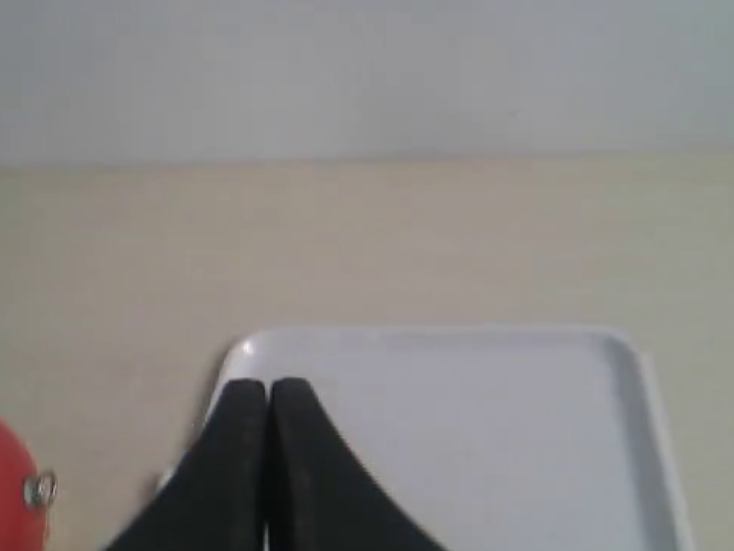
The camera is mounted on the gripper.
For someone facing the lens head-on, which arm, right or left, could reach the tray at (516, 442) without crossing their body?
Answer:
left
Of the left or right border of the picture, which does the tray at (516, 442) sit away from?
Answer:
left
